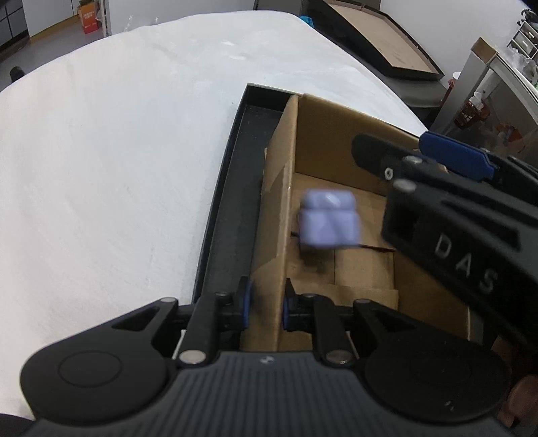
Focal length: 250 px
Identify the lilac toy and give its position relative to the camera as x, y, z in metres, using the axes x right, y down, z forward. (0.048, -0.002, 0.182)
